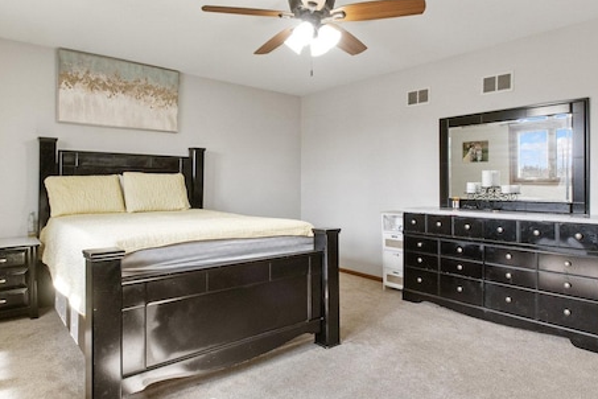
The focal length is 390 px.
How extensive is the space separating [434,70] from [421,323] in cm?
267

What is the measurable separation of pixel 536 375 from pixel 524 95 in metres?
2.43

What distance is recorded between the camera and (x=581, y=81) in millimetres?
3304

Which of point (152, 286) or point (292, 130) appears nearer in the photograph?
point (152, 286)

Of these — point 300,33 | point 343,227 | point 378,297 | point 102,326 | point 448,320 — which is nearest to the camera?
point 102,326

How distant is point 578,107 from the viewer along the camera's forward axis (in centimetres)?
331

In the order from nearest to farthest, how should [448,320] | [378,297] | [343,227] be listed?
[448,320], [378,297], [343,227]

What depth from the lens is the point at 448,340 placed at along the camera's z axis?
3091 millimetres

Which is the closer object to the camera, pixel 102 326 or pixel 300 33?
pixel 102 326

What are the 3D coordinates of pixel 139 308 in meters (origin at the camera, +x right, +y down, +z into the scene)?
(-0.82, 0.56, 2.06)

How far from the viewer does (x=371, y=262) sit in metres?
5.09

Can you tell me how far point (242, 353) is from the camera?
245 cm

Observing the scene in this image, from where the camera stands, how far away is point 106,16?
3.13m

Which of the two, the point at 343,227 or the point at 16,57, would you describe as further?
the point at 343,227

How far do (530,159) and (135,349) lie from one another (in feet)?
11.6

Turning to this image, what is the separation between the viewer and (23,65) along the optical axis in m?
3.72

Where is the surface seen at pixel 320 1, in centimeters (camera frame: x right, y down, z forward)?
(13, -117, 227)

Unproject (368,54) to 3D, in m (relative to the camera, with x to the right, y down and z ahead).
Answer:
(0.74, -1.53, 4.08)

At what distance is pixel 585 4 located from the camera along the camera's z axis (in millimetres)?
2930

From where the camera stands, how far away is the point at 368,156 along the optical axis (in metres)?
5.07

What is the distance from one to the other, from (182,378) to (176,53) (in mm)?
3103

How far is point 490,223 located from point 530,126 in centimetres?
102

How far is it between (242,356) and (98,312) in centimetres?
92
